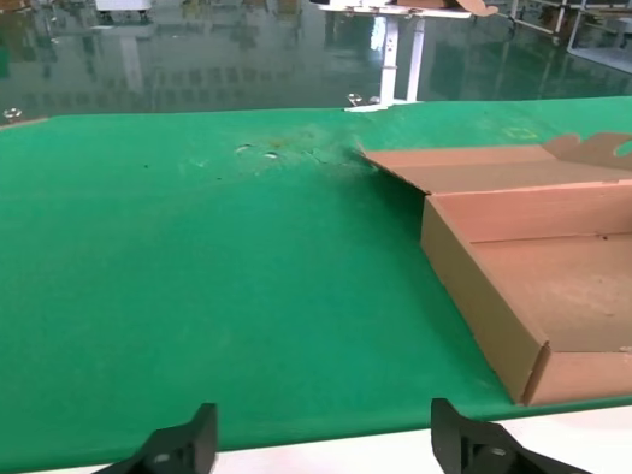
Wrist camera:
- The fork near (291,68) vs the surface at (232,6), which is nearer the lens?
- not in this picture
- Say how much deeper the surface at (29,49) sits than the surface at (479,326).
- 120.4 in
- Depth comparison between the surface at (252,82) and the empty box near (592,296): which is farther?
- the surface at (252,82)
